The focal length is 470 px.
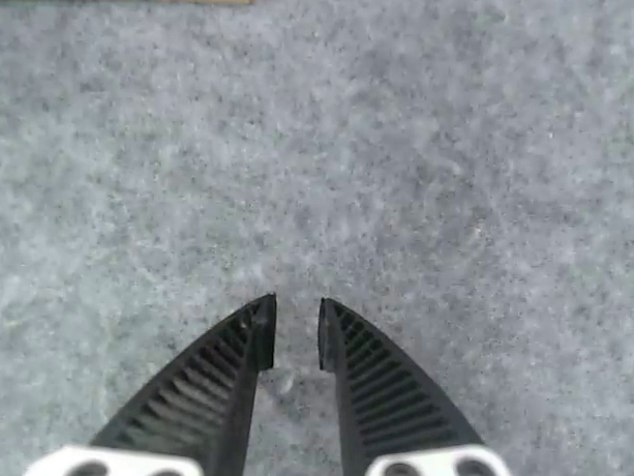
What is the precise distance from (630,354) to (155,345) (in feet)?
0.484

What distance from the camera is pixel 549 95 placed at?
0.152 m

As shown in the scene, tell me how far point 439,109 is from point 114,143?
0.099 meters

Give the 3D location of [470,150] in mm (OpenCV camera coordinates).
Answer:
(49, -28, 148)

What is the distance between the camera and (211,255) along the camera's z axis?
13.8 cm

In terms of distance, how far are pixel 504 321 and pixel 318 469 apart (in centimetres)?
7.1

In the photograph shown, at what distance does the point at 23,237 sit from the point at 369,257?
9.9 cm

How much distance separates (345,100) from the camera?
0.145 m

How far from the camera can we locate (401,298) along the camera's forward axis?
141 mm

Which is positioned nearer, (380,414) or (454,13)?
(380,414)

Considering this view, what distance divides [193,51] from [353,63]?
0.160 ft

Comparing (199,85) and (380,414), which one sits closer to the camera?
(380,414)

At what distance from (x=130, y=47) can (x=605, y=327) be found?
6.73 inches

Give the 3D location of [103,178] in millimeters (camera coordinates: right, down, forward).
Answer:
(-62, -17, 137)

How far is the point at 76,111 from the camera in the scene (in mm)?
138

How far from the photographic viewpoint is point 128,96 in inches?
5.51

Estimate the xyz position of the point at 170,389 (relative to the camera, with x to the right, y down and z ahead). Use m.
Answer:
(-0.029, 0.030, 0.092)

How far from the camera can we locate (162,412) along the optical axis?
0.085m

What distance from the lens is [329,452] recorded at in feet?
0.444

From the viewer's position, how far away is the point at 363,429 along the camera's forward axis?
8.9cm

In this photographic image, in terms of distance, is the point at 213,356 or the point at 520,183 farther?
the point at 520,183
